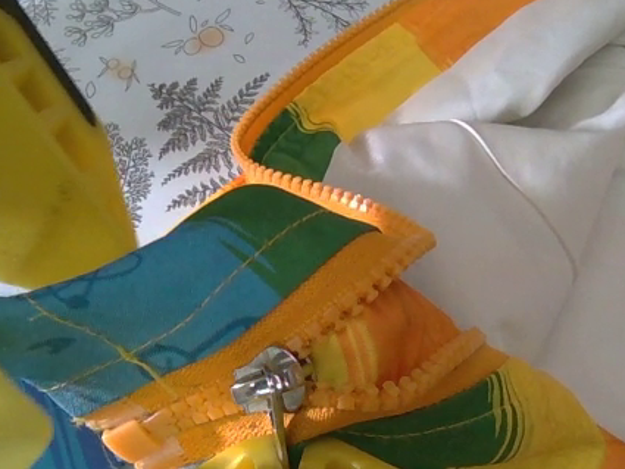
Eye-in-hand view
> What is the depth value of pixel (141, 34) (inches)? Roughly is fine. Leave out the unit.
11
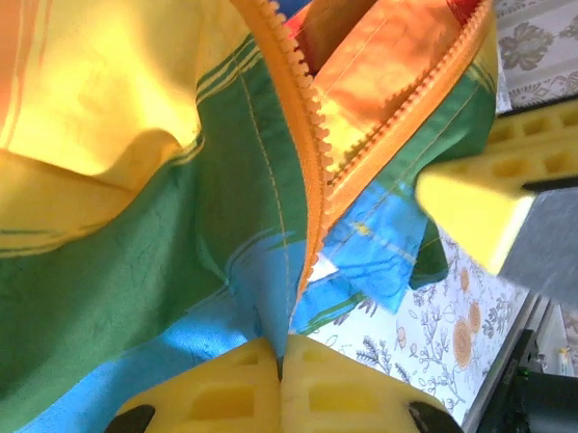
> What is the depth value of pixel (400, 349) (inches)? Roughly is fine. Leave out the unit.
11
